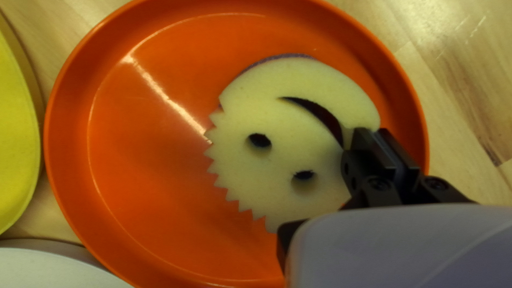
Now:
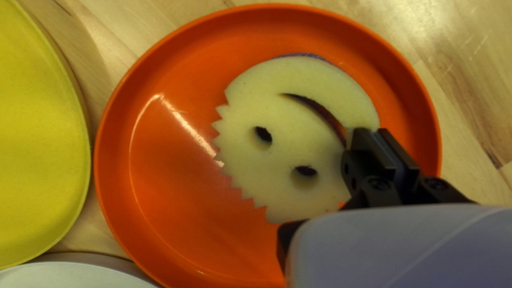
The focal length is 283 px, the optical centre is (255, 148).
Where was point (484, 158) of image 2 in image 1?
[479, 154]
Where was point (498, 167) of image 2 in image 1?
[497, 165]
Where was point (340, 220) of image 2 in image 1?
on the gripper
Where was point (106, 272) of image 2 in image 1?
[69, 262]
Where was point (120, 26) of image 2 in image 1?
out of view
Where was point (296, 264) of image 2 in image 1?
on the gripper
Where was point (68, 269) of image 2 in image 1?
[29, 257]
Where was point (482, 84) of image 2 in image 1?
[480, 71]
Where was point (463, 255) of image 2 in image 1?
on the gripper
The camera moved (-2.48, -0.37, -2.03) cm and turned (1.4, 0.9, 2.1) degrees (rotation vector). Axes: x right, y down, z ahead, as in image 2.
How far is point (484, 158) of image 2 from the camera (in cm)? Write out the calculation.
Match in image 1: (479, 154)
Lens distortion: small
Corrected for the turn = (479, 154) rotated by (-1.4, -0.9, -2.1) degrees = (472, 153)
Parallax in x = 472 - 484 = -12 px
Pixels from centre = 472 - 255 = 217 px
Depth = (focal length × move right - pixels from centre × move ahead) / parallax = (283 × (-2.48) - 217 × (-2.03)) / (-12) = (-701.84 - (-440.51)) / (-12) = -261.33 / (-12) = 21.8 cm
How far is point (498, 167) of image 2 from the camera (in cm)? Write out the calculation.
Match in image 1: (497, 165)
Lens distortion: small
Corrected for the turn = (497, 165) rotated by (-1.4, -0.9, -2.1) degrees = (490, 163)
Parallax in x = 490 - 498 = -8 px, too small to triangulate
Depth by eye ≈ 22.9 cm
